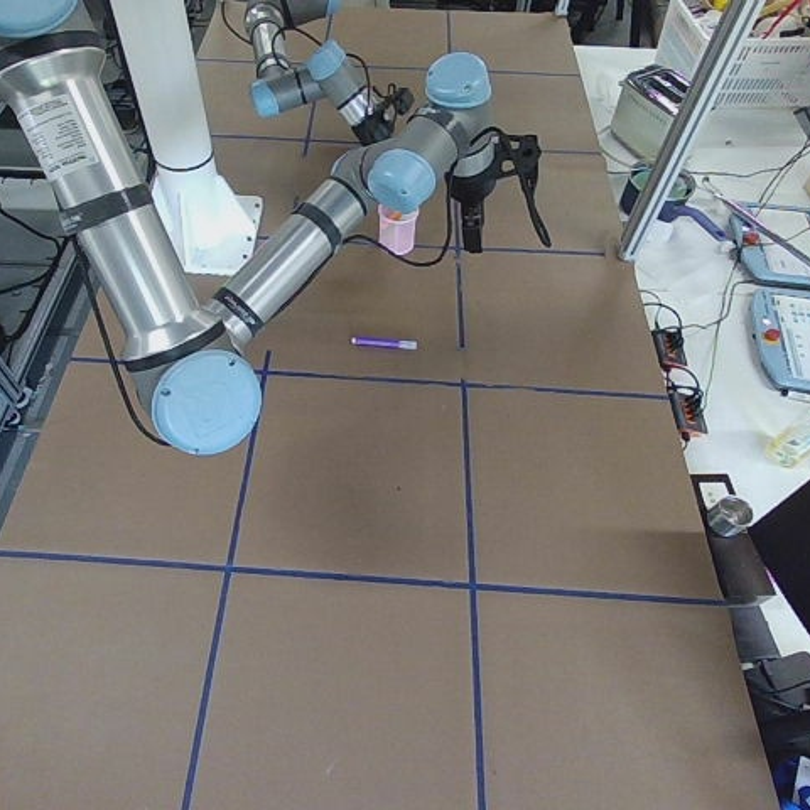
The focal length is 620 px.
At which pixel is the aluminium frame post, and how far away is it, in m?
(692, 125), 1.157 m
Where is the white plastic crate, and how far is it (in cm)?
(792, 51), 184.5 cm
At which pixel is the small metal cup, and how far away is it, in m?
(729, 517), 1.089 m
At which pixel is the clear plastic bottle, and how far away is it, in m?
(785, 449), 1.223 m
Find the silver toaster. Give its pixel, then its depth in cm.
(650, 98), 174.5 cm
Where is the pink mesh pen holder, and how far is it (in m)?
(397, 232), 1.419 m
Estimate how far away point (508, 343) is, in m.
1.301
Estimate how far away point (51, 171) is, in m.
0.591
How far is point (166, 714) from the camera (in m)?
0.902
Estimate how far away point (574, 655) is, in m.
0.947
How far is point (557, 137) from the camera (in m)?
1.725
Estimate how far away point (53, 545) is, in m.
1.047
